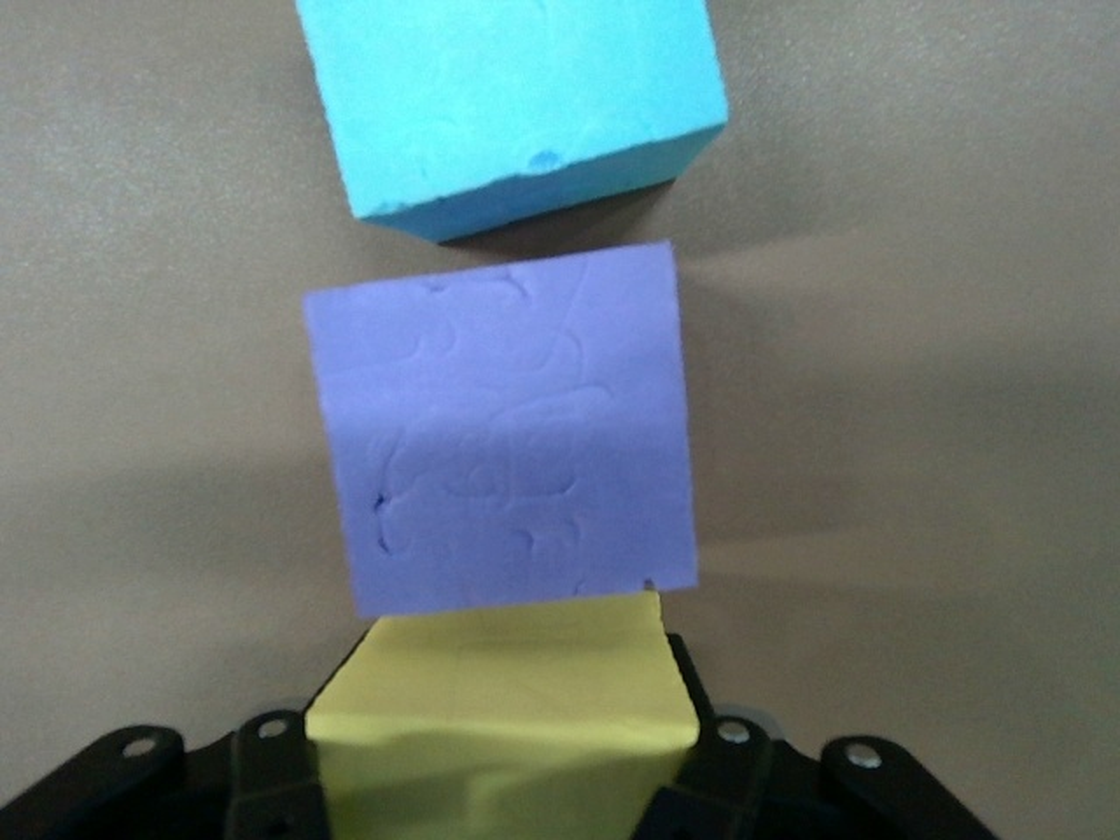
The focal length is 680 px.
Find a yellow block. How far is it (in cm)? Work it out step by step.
Position in the image: (534, 721)
Edges: (320, 747), (692, 709)
Apparent size = sqrt((692 - 320)^2 + (747 - 709)^2) = 374 px
Actual size ≈ 6.2 cm
Depth = focal length * actual size / apparent size = 680 * 6.2 / 374 = 11.3 cm
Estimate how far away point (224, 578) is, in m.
0.180
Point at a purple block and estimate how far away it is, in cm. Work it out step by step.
Position in the image: (503, 403)
Edges: (333, 461), (685, 413)
Apparent size = sqrt((685 - 333)^2 + (461 - 413)^2) = 355 px
Actual size ≈ 5.9 cm
Depth = focal length * actual size / apparent size = 680 * 5.9 / 355 = 11.3 cm
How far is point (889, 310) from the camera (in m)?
0.163
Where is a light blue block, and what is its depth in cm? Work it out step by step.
Position in the image: (480, 114)
Edges: (328, 120), (725, 120)
Apparent size = 725 - 328 = 397 px
Actual size ≈ 6.2 cm
Depth = focal length * actual size / apparent size = 680 * 6.2 / 397 = 10.6 cm
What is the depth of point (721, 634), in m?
0.181
